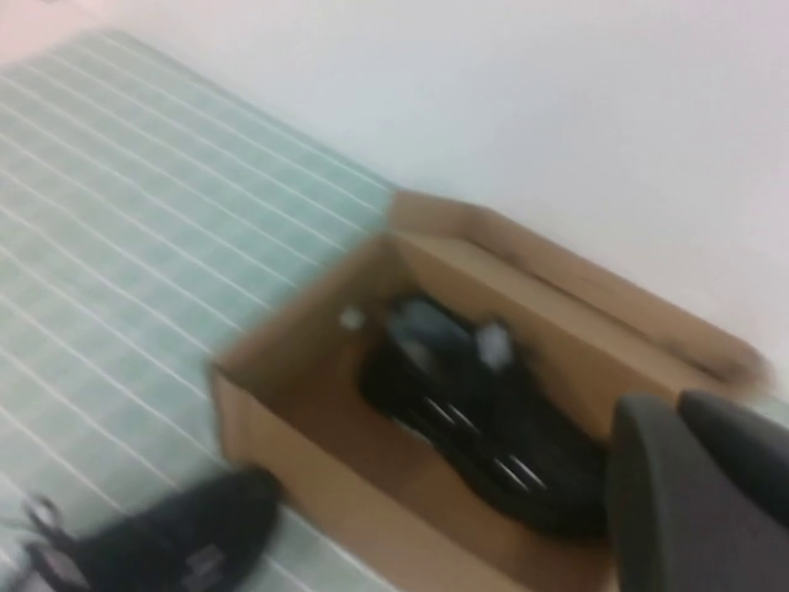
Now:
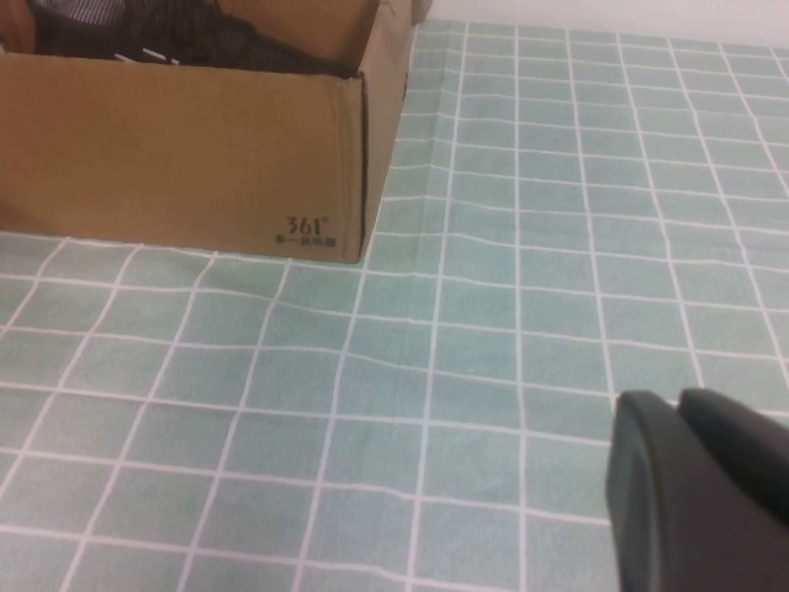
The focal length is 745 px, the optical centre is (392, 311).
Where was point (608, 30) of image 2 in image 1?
[770, 417]
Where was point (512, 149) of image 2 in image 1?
hidden
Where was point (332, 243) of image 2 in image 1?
out of view
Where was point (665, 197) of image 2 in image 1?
out of view
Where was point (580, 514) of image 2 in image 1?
out of view
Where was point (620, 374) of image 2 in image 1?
out of view
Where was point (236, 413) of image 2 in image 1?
out of view
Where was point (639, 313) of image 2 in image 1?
out of view
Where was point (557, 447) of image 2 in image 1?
out of view
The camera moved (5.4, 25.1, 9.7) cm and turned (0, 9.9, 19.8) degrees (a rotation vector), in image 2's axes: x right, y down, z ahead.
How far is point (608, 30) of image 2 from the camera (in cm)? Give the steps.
Match in image 1: (770, 417)
Lens distortion: small
Without the rotation = (770, 417) rotated by (0, -9.9, -19.8) degrees = (634, 306)
Shift in y = 306 - 30 = 276 px
Pixels from centre = 306 - 311 = -5 px
Depth = (focal length · move down - pixels from centre · move ahead) / shift = (745 · 25.1 - (-5) · 9.7) / 276 = (18699.5 - (-48.5)) / 276 = 18748 / 276 = 67.9 cm
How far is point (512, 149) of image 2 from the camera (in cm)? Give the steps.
Match in image 1: hidden, so can't triangulate
Depth ≈ 55.3 cm
